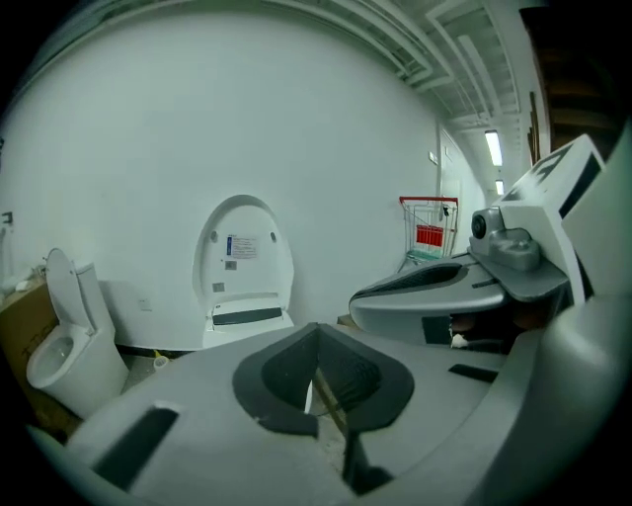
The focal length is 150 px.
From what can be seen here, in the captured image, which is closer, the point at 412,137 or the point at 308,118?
the point at 308,118

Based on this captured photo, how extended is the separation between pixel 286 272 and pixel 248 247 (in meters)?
0.209

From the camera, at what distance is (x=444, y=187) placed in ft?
5.006

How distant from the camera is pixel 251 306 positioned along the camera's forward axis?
1.996ft

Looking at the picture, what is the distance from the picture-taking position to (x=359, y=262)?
3.513 feet

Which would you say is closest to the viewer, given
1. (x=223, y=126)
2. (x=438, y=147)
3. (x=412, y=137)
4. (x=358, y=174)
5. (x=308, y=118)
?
(x=223, y=126)

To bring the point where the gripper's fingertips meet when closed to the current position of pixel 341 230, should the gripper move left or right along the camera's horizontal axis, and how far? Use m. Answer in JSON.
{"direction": "right", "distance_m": 0.142}

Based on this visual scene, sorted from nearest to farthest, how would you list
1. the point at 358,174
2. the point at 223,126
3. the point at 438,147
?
the point at 223,126 < the point at 358,174 < the point at 438,147

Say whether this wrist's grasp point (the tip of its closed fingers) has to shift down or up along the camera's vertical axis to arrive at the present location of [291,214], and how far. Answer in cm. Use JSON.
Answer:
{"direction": "up", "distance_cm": 24.7}

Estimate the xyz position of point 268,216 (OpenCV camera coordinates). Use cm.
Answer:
(-23.4, -16.2, 67.9)

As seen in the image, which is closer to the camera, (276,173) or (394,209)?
(276,173)

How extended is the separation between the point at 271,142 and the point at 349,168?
0.495 meters

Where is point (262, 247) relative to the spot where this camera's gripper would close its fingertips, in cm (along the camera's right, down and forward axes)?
(-26.3, -7.0, 55.5)

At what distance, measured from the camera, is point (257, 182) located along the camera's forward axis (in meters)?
0.667

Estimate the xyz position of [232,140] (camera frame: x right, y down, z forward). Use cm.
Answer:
(-41.1, -53.4, 56.9)

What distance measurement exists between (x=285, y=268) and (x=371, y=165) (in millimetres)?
912

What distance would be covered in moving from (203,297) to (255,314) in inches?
9.31

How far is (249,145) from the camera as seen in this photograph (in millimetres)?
609

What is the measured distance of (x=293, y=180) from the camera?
746mm

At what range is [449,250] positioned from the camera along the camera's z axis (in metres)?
1.109

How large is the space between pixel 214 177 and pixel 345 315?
48.79 inches

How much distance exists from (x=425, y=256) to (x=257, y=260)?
4.374 feet

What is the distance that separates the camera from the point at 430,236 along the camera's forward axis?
108.4cm

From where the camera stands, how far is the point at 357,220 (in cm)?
98.5

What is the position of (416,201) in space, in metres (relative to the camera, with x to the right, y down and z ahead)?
(0.896, -0.455, 1.180)

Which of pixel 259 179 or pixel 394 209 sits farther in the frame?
pixel 394 209

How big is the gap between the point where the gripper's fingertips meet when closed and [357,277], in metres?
1.039
